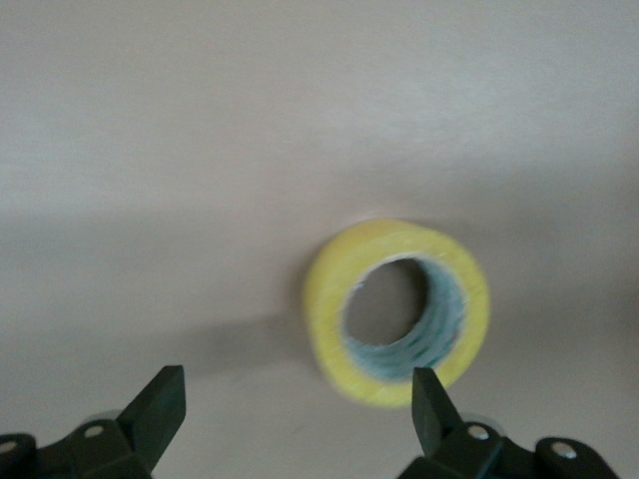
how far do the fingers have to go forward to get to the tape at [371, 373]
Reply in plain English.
Around 67 mm to go.
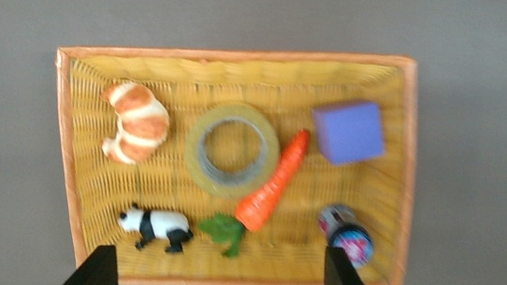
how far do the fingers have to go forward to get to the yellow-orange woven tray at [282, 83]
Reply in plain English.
Around 298 mm to go.
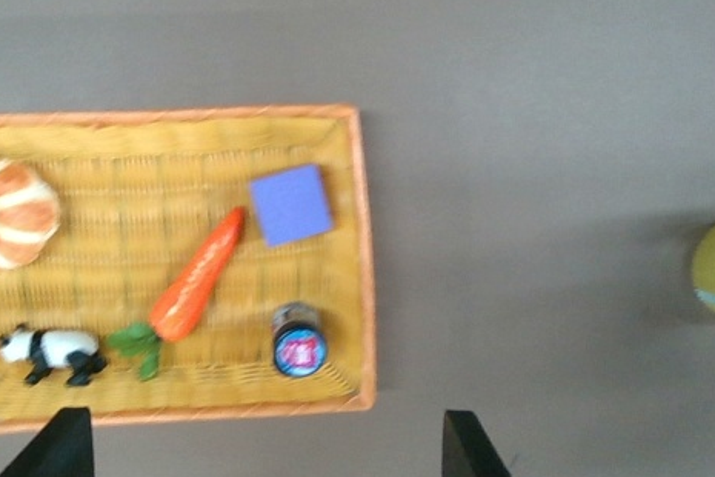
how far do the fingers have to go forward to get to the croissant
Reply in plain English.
Around 364 mm to go.
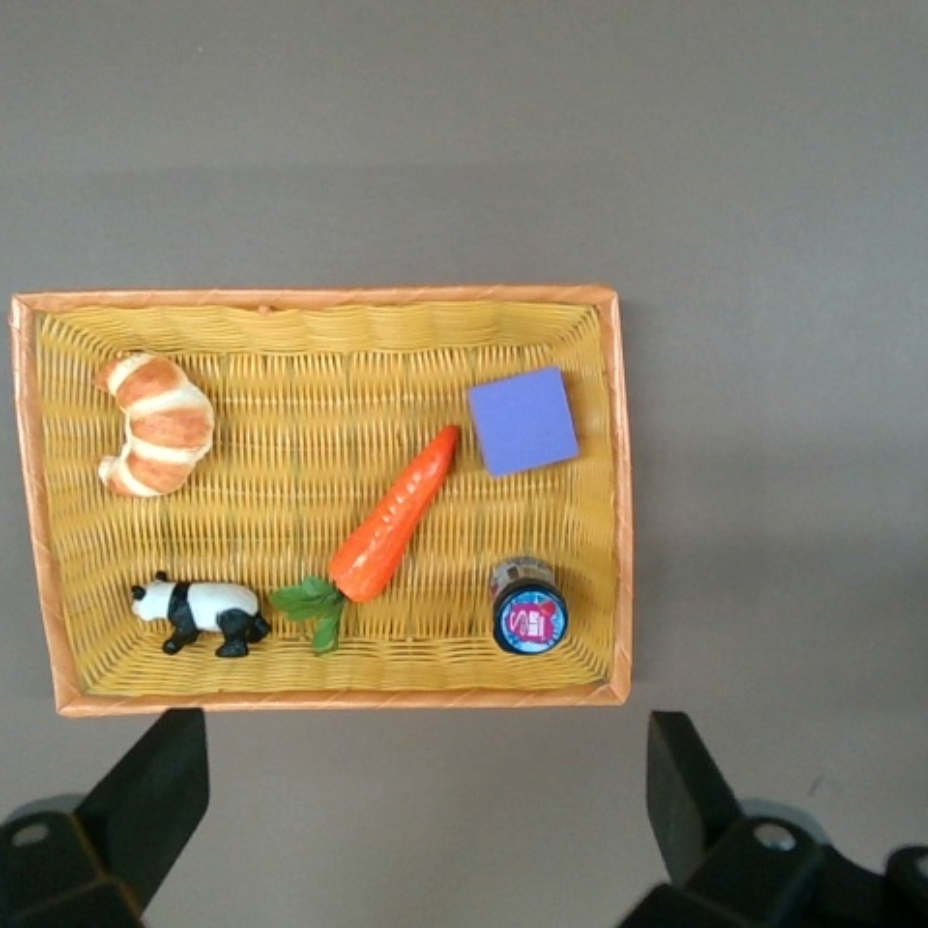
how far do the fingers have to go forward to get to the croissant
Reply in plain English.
Around 339 mm to go.
